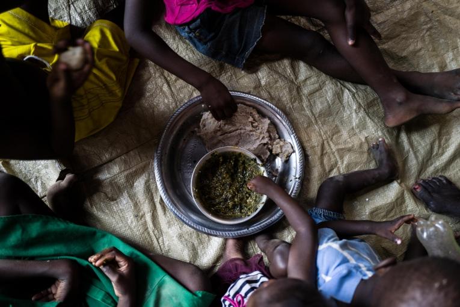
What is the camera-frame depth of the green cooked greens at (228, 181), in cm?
127.1
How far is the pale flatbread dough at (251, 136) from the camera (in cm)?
131.9
